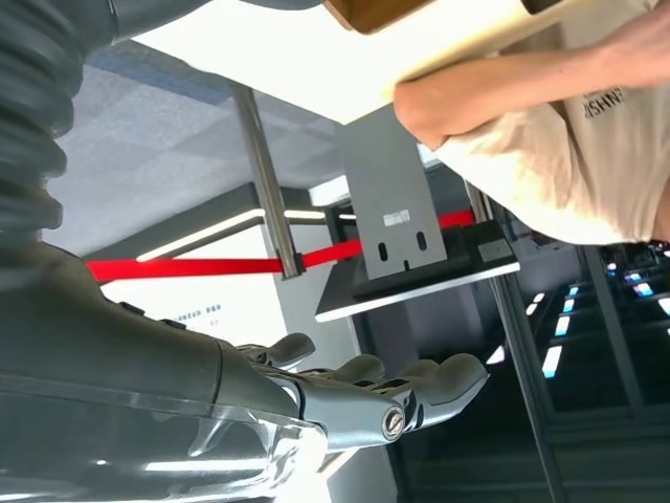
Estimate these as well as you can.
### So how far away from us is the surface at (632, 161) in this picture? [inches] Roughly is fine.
23in

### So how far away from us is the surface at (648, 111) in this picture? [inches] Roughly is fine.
22in

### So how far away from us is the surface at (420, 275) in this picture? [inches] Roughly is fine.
42in

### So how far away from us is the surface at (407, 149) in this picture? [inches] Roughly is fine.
44in

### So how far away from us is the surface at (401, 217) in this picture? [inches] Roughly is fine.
43in

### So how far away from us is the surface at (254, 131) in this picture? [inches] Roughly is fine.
60in

